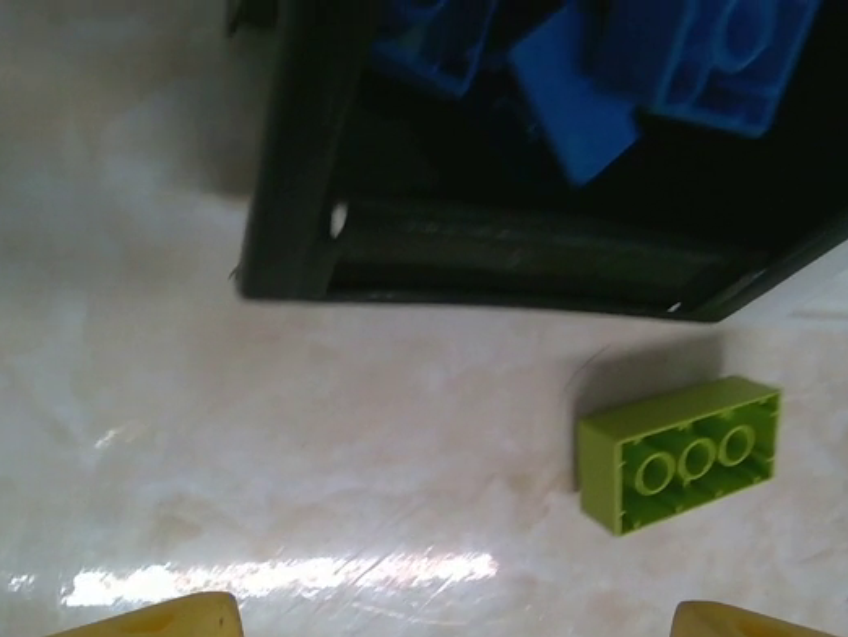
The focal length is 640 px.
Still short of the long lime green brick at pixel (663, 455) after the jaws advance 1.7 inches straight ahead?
Yes.
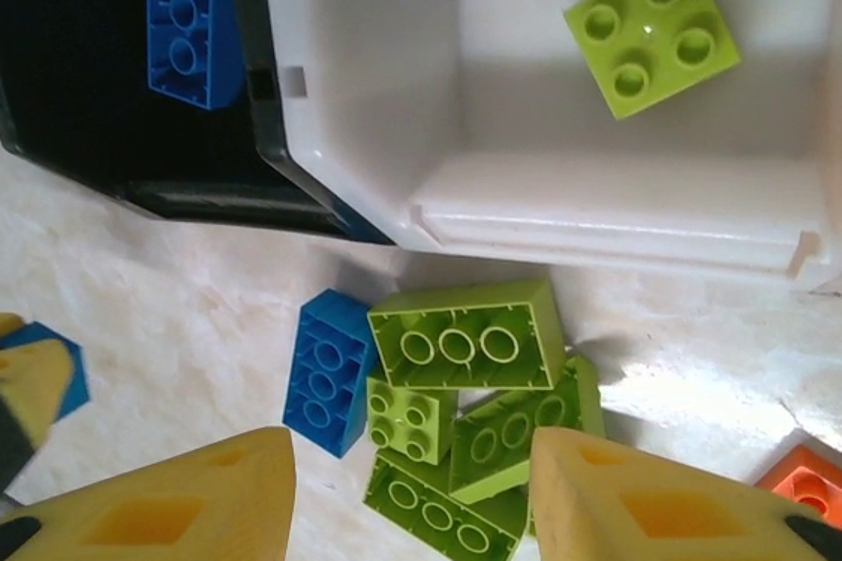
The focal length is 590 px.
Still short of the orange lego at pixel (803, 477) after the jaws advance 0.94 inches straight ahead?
Yes.
